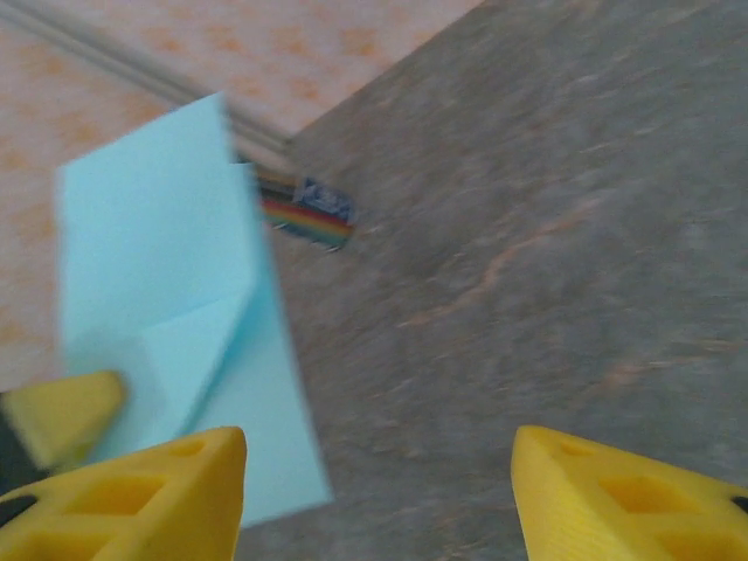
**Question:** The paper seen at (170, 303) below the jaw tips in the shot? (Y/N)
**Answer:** N

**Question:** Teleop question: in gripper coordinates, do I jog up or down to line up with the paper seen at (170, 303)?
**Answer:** down

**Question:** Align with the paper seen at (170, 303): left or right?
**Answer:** left

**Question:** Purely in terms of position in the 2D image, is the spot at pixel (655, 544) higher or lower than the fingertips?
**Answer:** lower

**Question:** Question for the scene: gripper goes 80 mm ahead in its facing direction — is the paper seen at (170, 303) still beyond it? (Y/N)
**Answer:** Y

